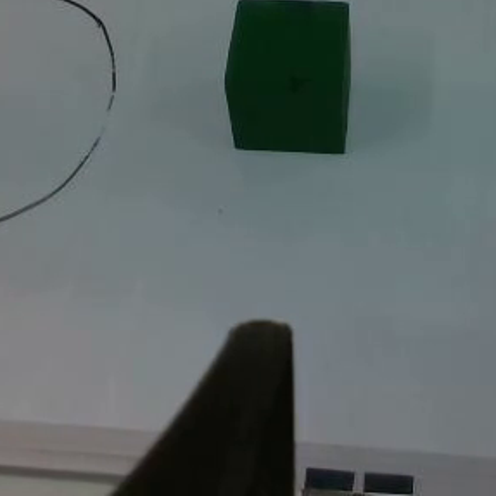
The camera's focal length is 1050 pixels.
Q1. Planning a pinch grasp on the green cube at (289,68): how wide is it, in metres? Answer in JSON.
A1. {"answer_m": 0.049}

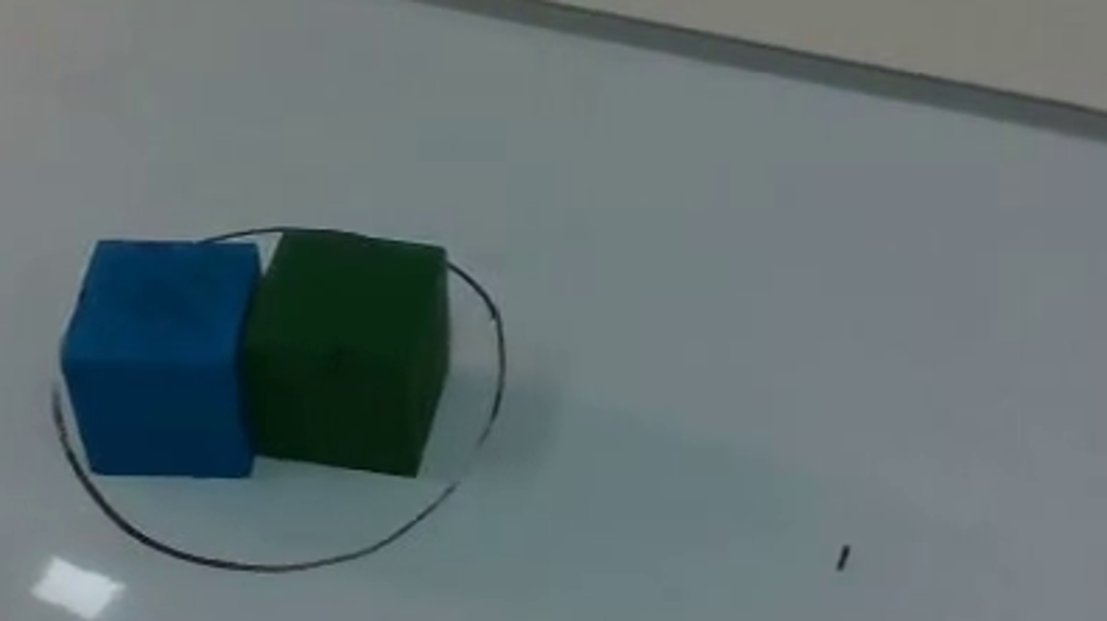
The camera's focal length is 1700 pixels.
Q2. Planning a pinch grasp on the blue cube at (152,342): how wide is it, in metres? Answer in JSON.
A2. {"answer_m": 0.049}

